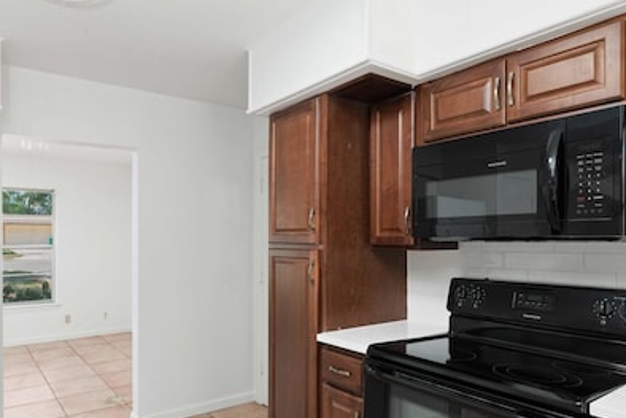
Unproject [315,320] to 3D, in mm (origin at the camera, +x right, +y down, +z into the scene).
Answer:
(2, 554, 2159)

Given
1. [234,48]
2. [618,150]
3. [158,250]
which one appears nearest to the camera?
[618,150]

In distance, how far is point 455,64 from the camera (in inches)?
78.1

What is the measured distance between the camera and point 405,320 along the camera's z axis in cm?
251

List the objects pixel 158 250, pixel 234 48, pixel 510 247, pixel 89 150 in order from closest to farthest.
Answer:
pixel 510 247 < pixel 234 48 < pixel 158 250 < pixel 89 150

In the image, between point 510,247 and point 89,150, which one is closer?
point 510,247

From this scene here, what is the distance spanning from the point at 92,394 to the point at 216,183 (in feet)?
7.29

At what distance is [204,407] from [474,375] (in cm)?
253

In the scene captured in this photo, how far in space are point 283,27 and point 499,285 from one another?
1.63 m

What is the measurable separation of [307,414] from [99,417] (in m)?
2.01

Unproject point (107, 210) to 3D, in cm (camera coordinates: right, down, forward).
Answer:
(-301, 2, 608)

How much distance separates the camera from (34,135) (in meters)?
2.72

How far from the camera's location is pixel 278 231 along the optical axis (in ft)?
8.08

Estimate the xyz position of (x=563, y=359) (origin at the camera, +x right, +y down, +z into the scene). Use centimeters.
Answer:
(94, 58, 178)

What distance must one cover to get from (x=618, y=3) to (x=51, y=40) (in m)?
2.52

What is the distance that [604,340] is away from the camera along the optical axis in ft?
5.78

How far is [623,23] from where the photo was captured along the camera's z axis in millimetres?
1612

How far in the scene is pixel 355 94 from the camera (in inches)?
89.3

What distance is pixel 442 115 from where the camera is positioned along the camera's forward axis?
2092 millimetres

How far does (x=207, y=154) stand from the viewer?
3498 mm

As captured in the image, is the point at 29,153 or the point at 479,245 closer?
the point at 479,245

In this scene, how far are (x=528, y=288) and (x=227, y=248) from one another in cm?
225

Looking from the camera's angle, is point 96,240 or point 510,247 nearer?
point 510,247
